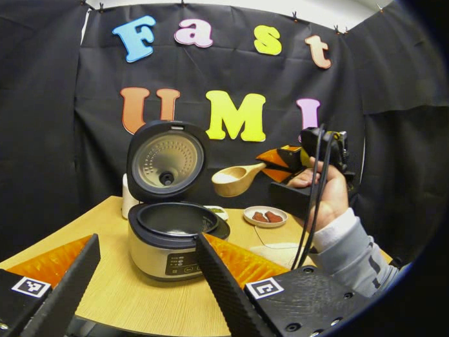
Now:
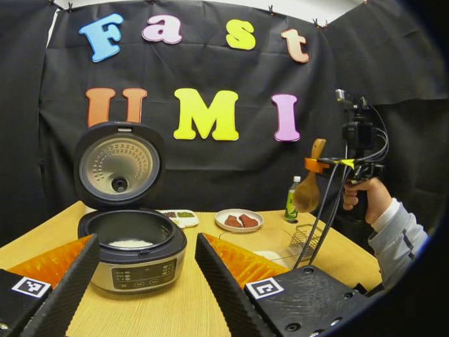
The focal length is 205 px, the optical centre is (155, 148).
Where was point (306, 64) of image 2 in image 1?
[328, 70]
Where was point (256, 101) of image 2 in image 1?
[282, 104]
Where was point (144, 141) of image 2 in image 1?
[192, 139]
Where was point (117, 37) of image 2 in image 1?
[150, 38]
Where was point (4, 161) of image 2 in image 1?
[38, 156]
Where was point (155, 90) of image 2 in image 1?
[188, 91]
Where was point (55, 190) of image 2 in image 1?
[88, 186]
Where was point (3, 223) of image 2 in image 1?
[32, 217]
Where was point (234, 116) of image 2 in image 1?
[261, 118]
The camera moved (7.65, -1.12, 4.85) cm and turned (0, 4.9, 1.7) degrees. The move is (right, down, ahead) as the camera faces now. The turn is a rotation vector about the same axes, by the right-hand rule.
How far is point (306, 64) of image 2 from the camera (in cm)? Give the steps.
Same point in image 1: (328, 70)
Lens distortion: too large to triangulate
Estimated depth ≈ 92.6 cm
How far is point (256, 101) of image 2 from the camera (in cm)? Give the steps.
Same point in image 1: (282, 104)
Lens distortion: too large to triangulate
Estimated depth ≈ 98.7 cm
